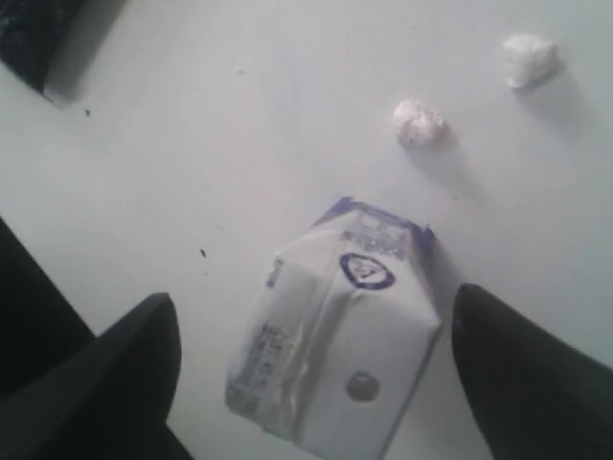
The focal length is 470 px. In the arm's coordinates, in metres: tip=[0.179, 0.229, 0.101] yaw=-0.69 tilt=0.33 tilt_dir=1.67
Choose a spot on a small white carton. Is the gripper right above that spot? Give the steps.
Small white carton: pixel (329, 335)
Going straight down, the gripper lands at: (304, 334)
Error right in the picture ≈ 0.008 m
Error up in the picture ≈ 0.007 m
Picture right, in the arm's axes = (cos(yaw), sin(yaw)) = (cos(-0.69), sin(-0.69)) = (0.771, -0.637)
Picture up, in the arm's axes = (-sin(yaw), cos(yaw)) = (0.637, 0.771)
Move = error right × picture right + error up × picture up = 0.008 × (0.771, -0.637) + 0.007 × (0.637, 0.771) = (0.011, 0.000) m
New position = tip + move = (0.179, 0.229) + (0.011, 0.000) = (0.190, 0.229) m
Length of the move = √(0.011² + 0.000²) = 0.011 m
Lined up (within 0.02 m)? 0.011 < 0.02, so yes
